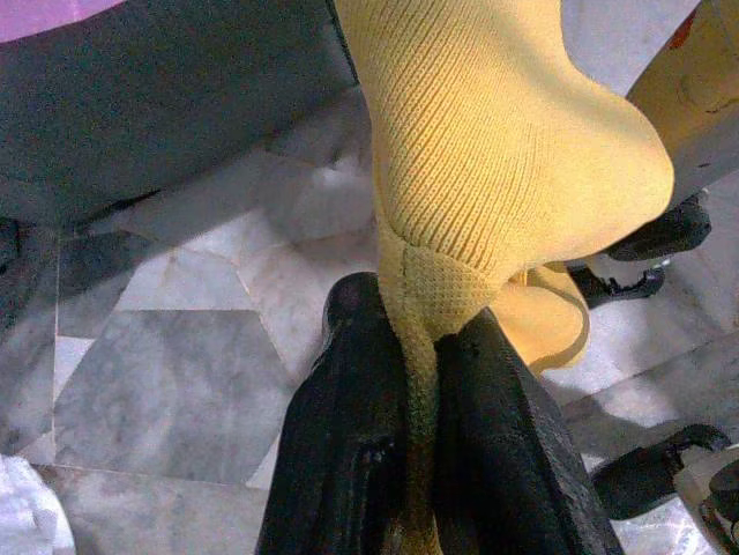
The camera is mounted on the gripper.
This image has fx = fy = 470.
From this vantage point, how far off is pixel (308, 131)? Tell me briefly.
Relative to the camera, pixel (308, 131) sits at a depth of 36.1 inches.
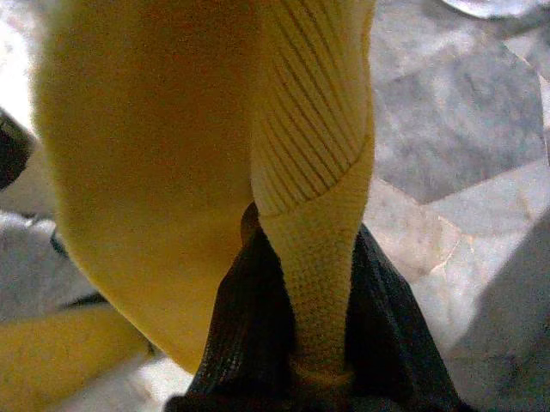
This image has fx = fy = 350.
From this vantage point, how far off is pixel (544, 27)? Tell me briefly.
Relative to the camera, pixel (544, 27) sits at a depth of 34.5 inches.
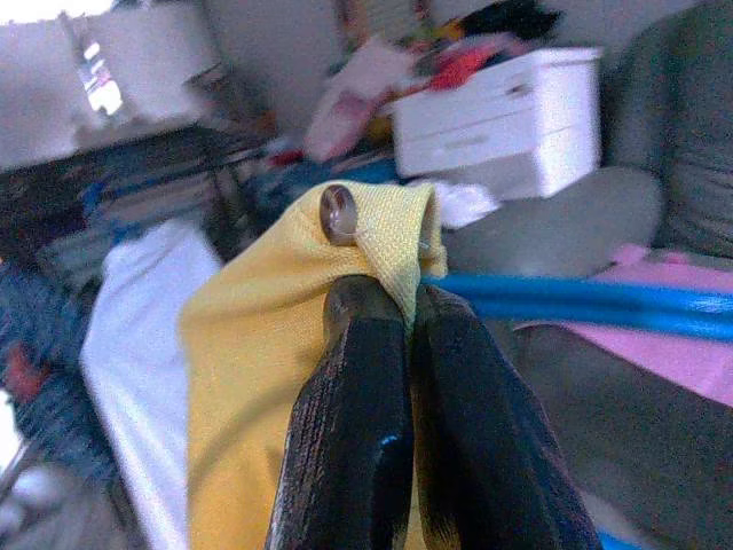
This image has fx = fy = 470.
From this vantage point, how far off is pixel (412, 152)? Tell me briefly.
Relative to the camera, pixel (412, 152) sits at a depth of 42.1 inches.
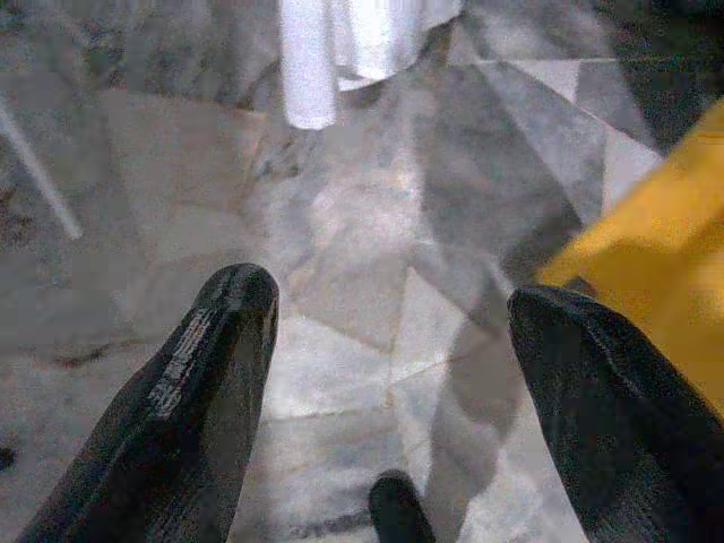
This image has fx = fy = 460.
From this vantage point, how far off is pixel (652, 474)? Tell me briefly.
Relative to the camera, pixel (652, 474) sits at a depth of 2.3 inches.
